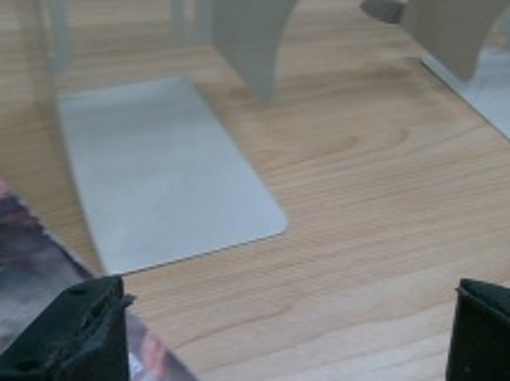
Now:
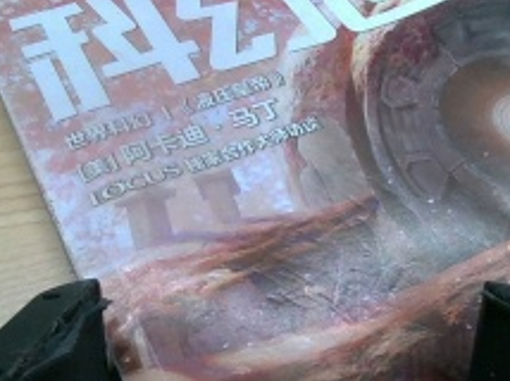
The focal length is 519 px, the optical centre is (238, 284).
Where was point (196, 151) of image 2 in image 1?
out of view
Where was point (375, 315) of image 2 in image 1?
out of view
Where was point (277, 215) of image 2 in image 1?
out of view
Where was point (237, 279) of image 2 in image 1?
out of view
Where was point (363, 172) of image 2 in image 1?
out of view
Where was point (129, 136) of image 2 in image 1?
out of view
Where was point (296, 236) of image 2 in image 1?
out of view
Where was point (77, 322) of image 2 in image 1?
on the gripper
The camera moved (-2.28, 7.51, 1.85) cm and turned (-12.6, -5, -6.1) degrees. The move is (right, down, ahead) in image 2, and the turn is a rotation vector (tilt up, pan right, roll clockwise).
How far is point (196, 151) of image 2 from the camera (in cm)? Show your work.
Same point in image 1: out of view, so can't triangulate
Depth by eye ≈ 11.5 cm
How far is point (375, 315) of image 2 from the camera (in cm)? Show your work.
Same point in image 1: out of view, so can't triangulate
Depth by eye ≈ 9.9 cm
